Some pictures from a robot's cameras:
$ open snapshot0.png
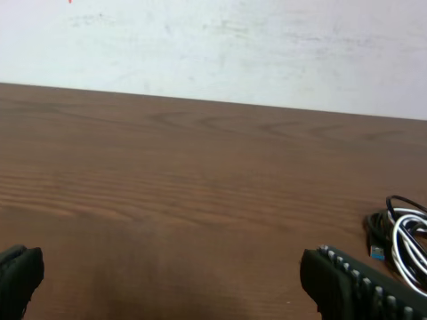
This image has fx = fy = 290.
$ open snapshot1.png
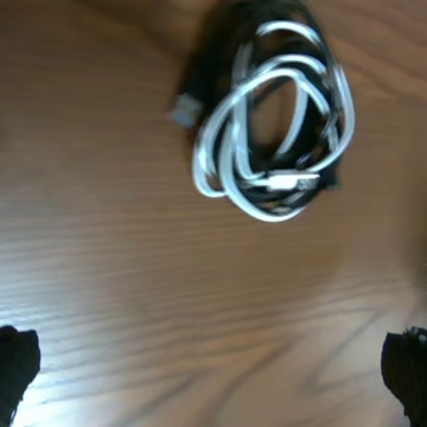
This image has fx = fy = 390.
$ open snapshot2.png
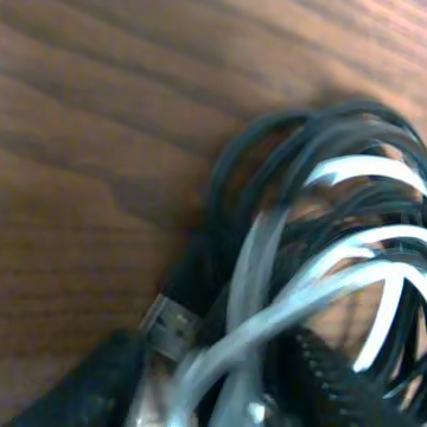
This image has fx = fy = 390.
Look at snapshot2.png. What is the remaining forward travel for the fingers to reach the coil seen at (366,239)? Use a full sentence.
Ignoring sideways offset, the coil seen at (366,239) is ahead of the fingertips along the gripper's pointing direction by 1.8 centimeters.
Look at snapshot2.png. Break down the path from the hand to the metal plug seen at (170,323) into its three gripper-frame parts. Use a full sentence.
In gripper coordinates, the offset from the fingertips to the metal plug seen at (170,323) is 1.0 centimeters left, 0.3 centimeters up and 0.6 centimeters forward.
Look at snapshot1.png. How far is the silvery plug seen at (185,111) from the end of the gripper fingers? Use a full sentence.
The gap from the gripper tips to the silvery plug seen at (185,111) is around 13.3 centimeters.
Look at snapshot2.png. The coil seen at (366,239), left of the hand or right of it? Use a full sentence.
Aligning the TCP with the coil seen at (366,239) requires a shift to the right.
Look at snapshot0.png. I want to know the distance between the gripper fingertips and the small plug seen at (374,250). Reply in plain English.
Distance from the fingertips to the small plug seen at (374,250): 30.1 centimeters.
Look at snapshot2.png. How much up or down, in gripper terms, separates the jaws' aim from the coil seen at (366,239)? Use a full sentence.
The up/down move of the end effector in its own frame that lines it up with the coil seen at (366,239) is 2.2 centimeters up.
